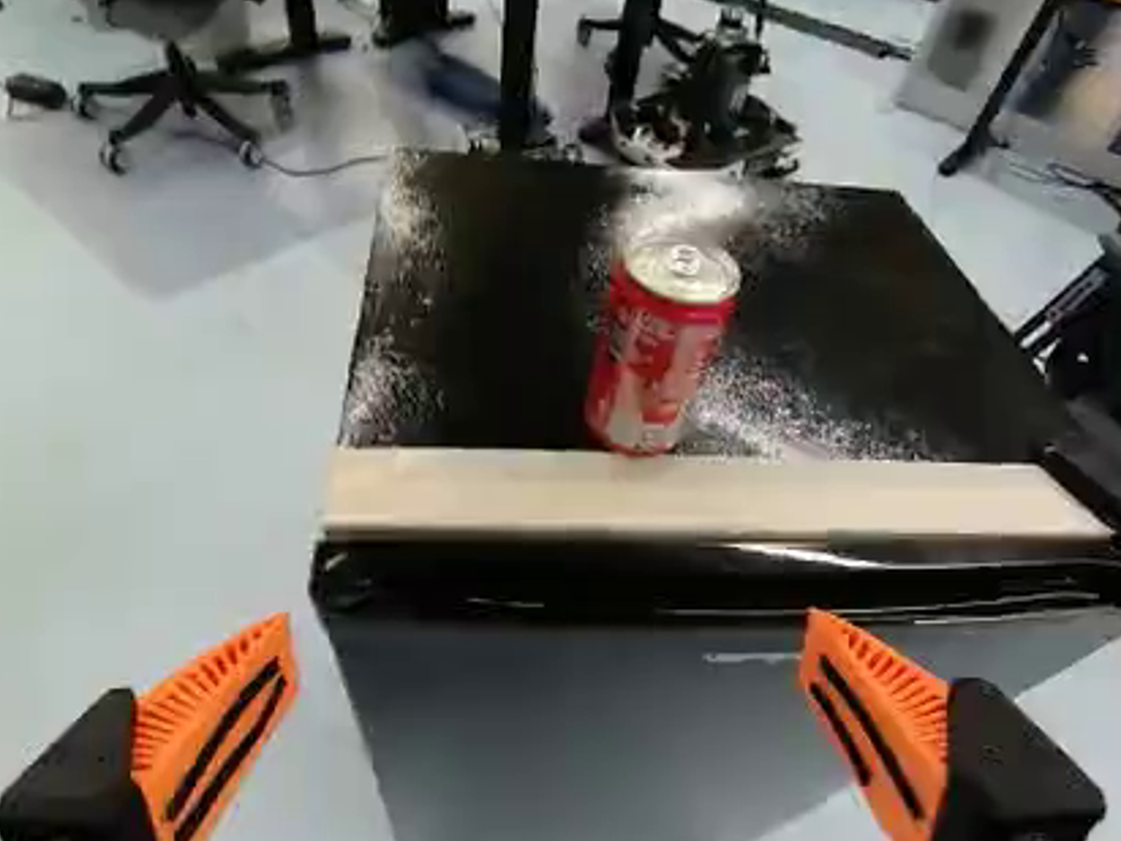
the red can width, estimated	6 centimetres
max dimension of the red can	11 centimetres
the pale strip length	42 centimetres
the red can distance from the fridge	20 centimetres
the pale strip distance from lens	34 centimetres
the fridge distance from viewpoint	38 centimetres
